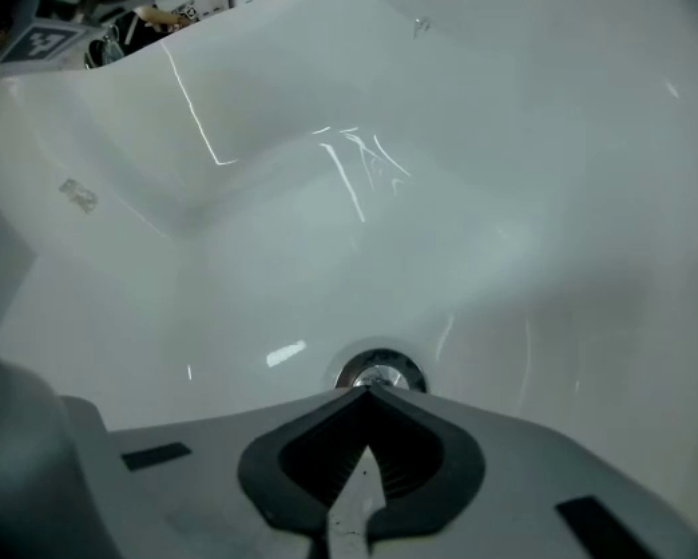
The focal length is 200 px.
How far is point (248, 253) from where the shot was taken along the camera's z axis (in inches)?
11.19

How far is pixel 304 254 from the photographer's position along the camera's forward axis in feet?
0.877

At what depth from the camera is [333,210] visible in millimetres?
284

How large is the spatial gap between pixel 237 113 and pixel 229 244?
362 mm

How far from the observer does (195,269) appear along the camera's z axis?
11.50 inches

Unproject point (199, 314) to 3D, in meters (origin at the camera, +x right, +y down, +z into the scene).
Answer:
(-0.219, 0.050, 0.265)

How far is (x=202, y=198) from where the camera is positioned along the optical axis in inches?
14.32

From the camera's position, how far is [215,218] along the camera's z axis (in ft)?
1.090

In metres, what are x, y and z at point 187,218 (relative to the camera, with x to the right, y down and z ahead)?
(-0.315, -0.118, 0.341)

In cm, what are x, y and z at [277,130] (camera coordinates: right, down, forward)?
(-17.7, -35.4, 41.8)

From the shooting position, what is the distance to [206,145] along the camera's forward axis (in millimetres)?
385

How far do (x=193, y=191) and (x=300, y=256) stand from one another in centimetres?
32.9

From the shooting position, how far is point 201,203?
35.7 cm

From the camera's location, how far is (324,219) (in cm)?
28.1
